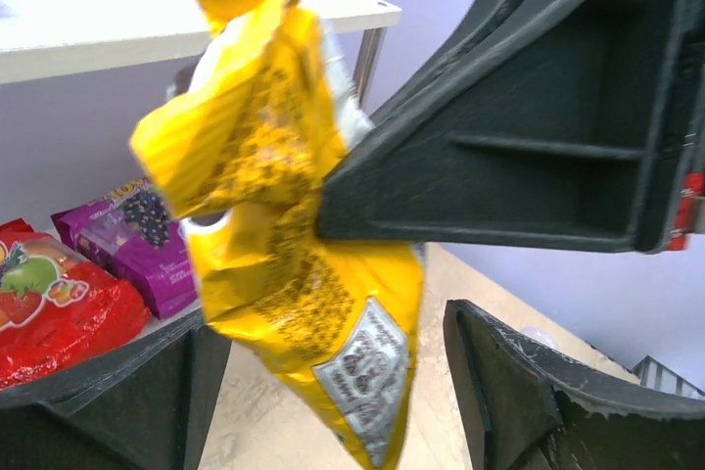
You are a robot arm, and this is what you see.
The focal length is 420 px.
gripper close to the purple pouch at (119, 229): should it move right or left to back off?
right

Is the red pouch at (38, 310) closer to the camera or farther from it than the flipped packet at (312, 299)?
farther

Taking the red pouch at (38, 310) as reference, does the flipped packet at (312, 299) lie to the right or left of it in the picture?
right

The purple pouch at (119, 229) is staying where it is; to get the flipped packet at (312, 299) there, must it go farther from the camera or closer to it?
farther

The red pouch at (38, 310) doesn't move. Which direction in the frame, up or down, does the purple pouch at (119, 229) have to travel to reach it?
down

